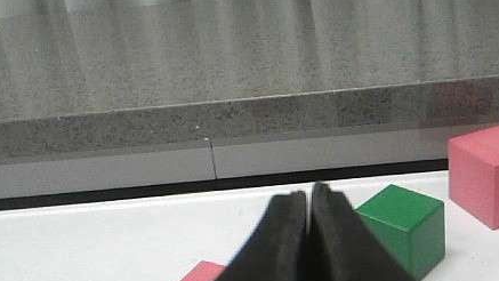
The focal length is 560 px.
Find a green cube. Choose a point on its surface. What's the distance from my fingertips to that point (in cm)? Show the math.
Where the fingertips would meet: at (304, 261), depth ≈ 11.6 cm
Green cube: at (405, 221), depth ≈ 39.6 cm
Ahead = object depth − fingertip depth = 39.6 − 11.6 = 28.0 cm
Right of the fingertips ≈ 7.0 cm
Down from the fingertips ≈ 5.1 cm
Total distance = √(ahead² + right² + down²) = √(28.0² + 7.0² + 5.1²) = 29.3 cm
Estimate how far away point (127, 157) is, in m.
0.558
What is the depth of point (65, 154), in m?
0.552
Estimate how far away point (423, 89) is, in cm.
52.8
